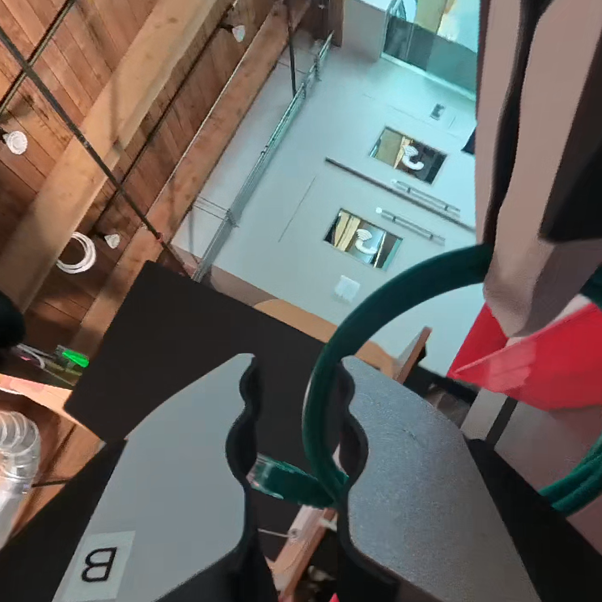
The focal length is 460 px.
[INFO] line length the surface at <75, 446> to the surface at <55, 303> (feet): 5.2
[INFO] farther of the surface at <484, 114> and the surface at <81, 288>: surface at <81, 288>
[INFO] farther item, the surface at <75, 446> vs the surface at <590, 76>: surface at <75, 446>
[INFO] lens-to-surface at <55, 303> distance (feet): 13.0
[INFO] depth to the surface at <136, 151> (feet): 14.0
[INFO] estimated 3D distance, the surface at <81, 288> to the surface at <484, 114> (feet): 15.1
[INFO] depth of the surface at <447, 324> (feet): 16.3
